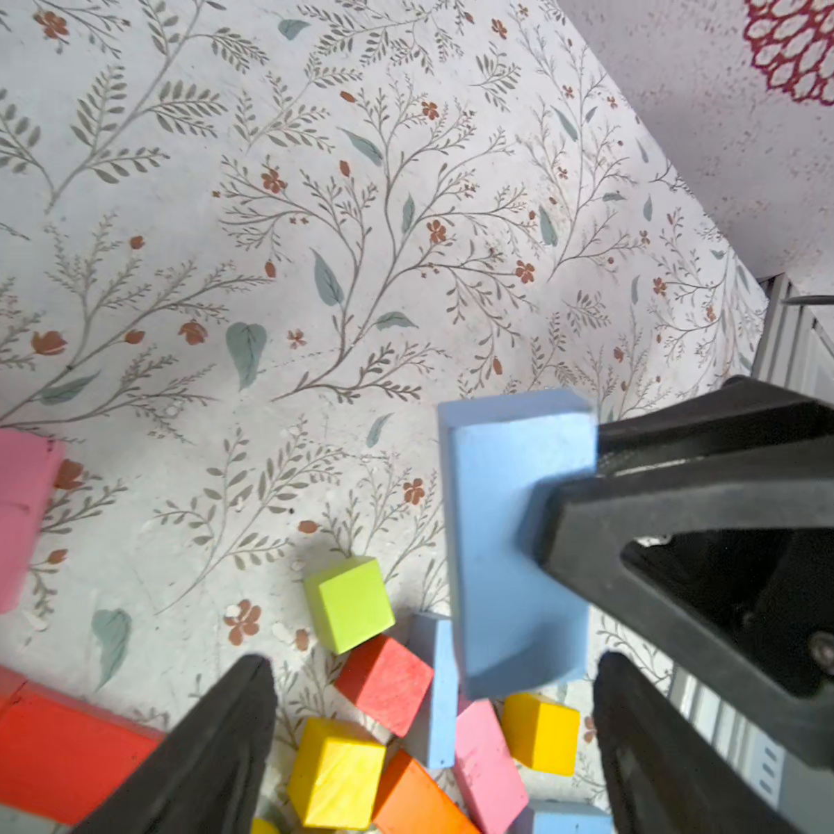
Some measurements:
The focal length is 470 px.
[request] Is the gripper lined up with the blue bar to within 0.02m? Return a boolean.
[reply] False
[request] How far in front of the end effector tip, along its axis, is the blue bar? (Unit: meters) A rough figure will do. Use a full sentence.
[reply] Counting only the direction the gripper points, the blue bar is ahead of the jaw tips by 0.01m.
